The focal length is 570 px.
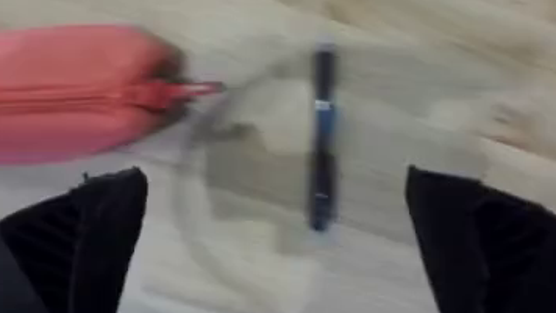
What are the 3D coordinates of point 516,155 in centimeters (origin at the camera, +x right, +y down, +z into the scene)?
(17.1, -0.1, 41.3)

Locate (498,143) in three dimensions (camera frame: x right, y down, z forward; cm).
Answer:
(15.8, -1.0, 41.2)

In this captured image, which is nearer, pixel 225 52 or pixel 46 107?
pixel 46 107

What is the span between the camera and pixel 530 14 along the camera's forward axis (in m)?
0.400

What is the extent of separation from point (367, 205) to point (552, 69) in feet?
0.531

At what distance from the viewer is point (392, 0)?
0.397 metres

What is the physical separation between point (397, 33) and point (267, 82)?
9.7cm

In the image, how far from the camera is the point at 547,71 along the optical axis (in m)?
0.405

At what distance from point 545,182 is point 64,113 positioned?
0.331m

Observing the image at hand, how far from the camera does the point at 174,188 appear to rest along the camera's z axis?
410mm

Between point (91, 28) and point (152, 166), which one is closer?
point (91, 28)

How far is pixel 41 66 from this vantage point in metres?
0.326

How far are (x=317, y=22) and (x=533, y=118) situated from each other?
0.169 meters

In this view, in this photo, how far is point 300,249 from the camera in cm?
41.8

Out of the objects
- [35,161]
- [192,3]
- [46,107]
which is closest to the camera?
[46,107]

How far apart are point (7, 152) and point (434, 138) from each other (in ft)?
0.927

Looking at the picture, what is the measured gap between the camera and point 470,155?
412mm

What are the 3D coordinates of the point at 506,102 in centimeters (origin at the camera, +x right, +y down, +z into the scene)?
(16.3, -3.9, 40.8)

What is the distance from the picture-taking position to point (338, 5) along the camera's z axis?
397 millimetres

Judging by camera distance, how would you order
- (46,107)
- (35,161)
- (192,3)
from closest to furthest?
(46,107) → (35,161) → (192,3)

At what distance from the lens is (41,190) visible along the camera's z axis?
16.04 inches

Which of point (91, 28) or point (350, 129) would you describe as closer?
point (91, 28)

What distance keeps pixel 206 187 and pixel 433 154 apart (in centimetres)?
16.4
